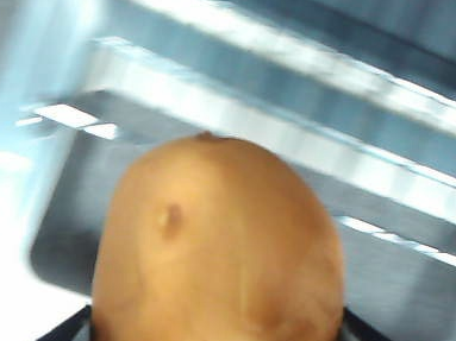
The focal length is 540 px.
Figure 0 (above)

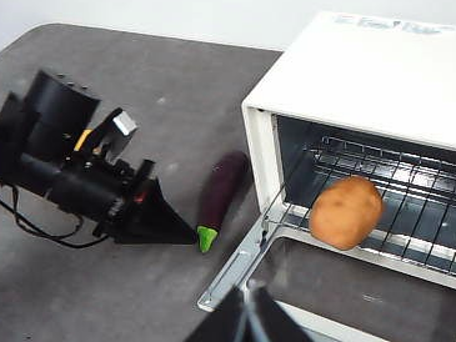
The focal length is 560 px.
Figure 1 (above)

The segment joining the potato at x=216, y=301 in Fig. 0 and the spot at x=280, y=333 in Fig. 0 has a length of 0.5 inches.
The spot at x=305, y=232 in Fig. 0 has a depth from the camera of 4.3 inches.
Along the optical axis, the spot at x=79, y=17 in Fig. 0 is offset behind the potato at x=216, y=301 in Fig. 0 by 6.4 inches.
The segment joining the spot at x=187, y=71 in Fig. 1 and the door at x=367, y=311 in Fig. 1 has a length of 22.5 inches.
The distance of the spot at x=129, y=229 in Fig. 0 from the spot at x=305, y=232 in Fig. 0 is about 1.4 inches.
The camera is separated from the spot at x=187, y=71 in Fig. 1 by 40.0 inches.
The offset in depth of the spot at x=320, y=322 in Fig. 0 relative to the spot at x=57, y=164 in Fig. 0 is -6.2 inches.
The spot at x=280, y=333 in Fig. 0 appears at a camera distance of 3.9 inches.
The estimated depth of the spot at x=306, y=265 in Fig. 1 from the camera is 26.4 inches.
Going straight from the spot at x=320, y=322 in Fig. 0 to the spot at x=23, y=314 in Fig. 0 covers 8.2 inches.
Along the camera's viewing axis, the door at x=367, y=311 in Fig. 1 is 24.2 inches out.
